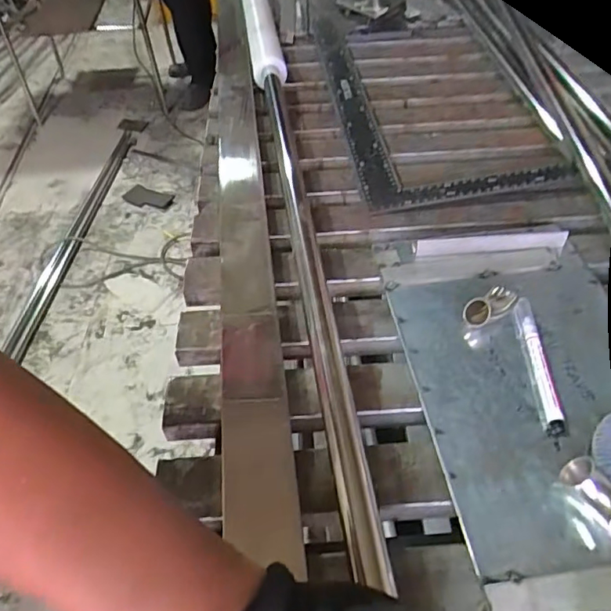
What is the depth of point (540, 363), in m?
0.428
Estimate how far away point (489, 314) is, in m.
0.452
